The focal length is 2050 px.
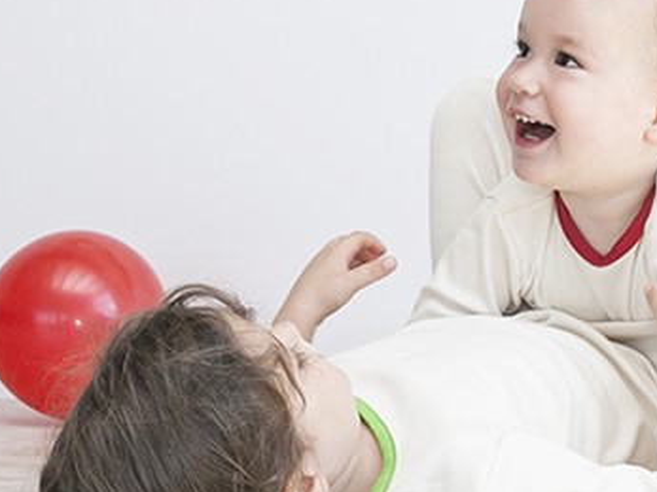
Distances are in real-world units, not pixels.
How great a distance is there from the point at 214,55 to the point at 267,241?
0.91ft

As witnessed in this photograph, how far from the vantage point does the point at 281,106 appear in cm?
292

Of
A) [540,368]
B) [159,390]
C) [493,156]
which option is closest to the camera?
[159,390]

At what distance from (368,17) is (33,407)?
71 centimetres

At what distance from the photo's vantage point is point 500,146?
6.67 ft

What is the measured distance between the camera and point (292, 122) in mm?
2917

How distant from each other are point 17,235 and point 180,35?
0.39m

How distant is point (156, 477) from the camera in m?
1.41

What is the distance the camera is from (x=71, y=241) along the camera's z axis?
8.90ft

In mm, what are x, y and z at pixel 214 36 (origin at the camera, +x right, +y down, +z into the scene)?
(-162, -299, 2943)

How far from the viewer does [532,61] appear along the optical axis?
1766mm

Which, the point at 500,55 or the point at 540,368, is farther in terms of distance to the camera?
the point at 500,55

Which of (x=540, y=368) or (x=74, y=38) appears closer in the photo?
(x=540, y=368)

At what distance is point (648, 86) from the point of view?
5.73 feet

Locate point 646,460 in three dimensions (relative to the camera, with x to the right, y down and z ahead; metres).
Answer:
(0.27, 0.18, 1.75)

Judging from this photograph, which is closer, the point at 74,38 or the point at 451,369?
the point at 451,369

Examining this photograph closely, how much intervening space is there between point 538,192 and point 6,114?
1.36 meters

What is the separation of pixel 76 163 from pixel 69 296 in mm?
436

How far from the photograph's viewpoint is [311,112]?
114 inches

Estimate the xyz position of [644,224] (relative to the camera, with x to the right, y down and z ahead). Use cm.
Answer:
(28, -2, 179)

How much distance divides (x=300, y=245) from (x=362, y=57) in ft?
0.92

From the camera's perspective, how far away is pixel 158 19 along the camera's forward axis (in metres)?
2.97

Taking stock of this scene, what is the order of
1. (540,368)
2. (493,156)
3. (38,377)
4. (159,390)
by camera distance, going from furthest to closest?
(38,377), (493,156), (540,368), (159,390)
